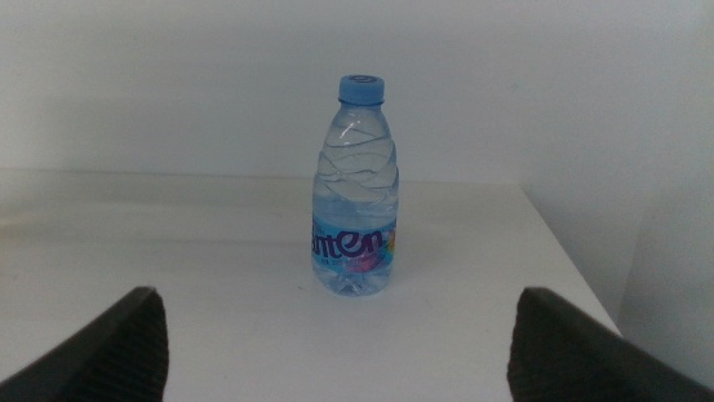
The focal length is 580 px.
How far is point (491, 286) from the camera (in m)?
0.483
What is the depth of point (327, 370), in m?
0.383
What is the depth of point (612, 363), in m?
0.085
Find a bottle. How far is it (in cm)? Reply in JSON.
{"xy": [357, 175], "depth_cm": 42.8}
